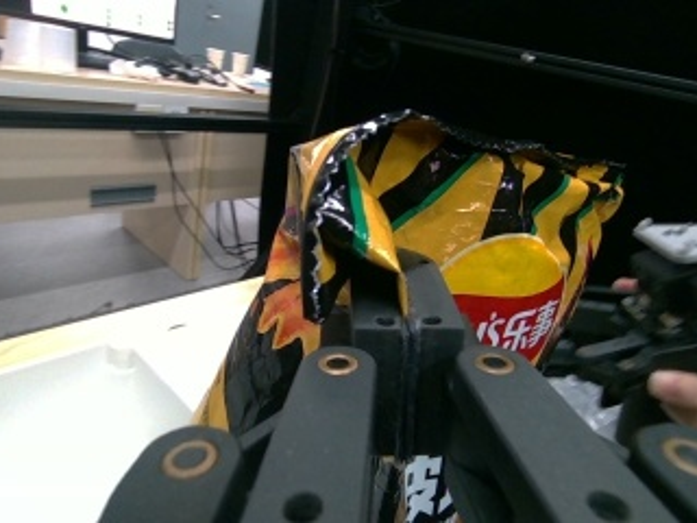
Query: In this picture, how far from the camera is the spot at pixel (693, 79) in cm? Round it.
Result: 94
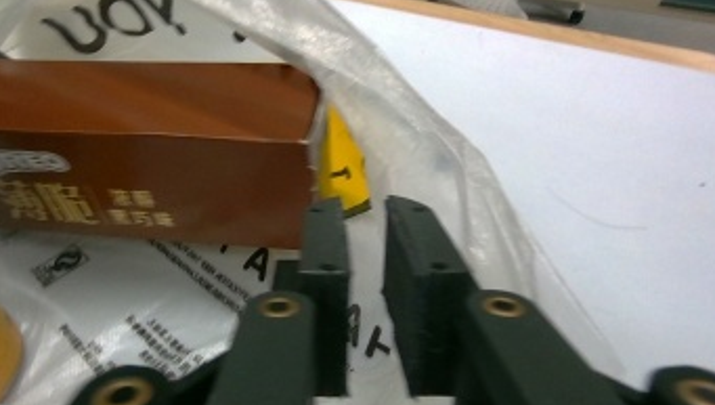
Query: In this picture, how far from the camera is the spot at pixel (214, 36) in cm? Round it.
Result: 21
